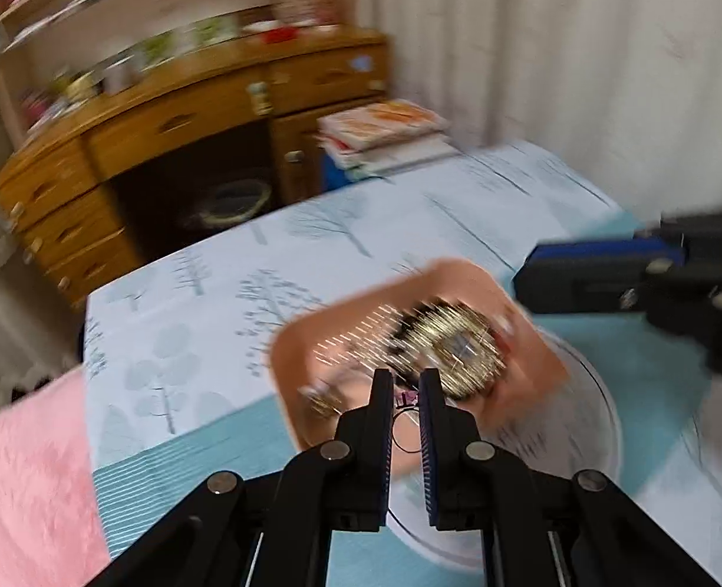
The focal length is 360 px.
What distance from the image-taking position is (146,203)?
3.331 ft

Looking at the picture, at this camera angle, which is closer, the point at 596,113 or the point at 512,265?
the point at 512,265

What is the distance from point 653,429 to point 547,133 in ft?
1.84

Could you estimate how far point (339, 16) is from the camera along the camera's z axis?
0.89 meters

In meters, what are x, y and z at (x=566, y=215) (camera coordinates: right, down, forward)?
(0.245, -0.095, 0.377)

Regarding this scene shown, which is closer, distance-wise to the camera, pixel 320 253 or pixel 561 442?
pixel 561 442

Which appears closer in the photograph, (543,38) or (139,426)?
(139,426)

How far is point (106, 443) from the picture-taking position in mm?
238

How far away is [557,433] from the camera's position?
0.22 metres

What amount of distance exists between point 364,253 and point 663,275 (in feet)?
0.97

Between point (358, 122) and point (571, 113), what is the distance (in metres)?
0.47

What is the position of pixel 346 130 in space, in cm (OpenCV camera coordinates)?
(-3.8, -35.8, 74.1)

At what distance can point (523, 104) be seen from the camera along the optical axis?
0.56 m

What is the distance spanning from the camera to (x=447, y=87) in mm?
787

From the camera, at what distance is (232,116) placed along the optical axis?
80.2 centimetres

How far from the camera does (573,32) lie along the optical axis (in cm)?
40.3

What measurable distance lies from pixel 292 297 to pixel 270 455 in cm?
14.2
